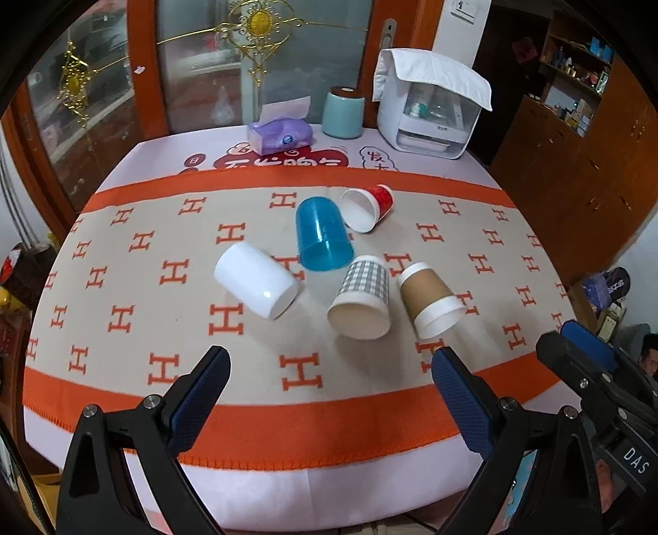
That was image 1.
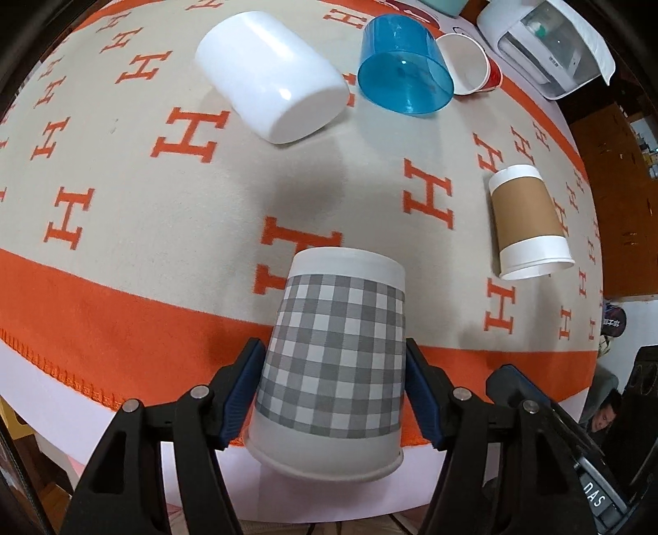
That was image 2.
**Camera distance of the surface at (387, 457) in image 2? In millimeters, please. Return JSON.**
{"value_mm": 74}

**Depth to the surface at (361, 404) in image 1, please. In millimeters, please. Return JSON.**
{"value_mm": 263}

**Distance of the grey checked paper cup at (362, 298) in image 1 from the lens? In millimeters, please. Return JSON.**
{"value_mm": 262}

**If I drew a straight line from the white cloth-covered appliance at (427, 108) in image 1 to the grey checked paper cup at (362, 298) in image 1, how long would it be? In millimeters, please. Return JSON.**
{"value_mm": 561}

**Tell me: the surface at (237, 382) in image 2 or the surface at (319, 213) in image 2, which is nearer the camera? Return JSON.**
{"value": "surface at (237, 382) in image 2"}

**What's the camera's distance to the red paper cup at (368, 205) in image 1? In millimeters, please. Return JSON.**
{"value_mm": 376}

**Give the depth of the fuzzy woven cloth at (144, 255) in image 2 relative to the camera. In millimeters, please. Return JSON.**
{"value_mm": 117}

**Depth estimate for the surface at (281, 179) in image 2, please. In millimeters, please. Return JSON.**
{"value_mm": 141}

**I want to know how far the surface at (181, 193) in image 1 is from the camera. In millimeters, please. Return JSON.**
{"value_mm": 426}

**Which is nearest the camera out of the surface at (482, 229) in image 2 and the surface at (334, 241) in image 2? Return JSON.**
{"value": "surface at (334, 241) in image 2"}

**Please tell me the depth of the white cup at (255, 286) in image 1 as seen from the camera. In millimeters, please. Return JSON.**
{"value_mm": 277}

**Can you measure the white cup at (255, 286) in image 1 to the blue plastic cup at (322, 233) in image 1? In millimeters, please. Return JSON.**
{"value_mm": 111}

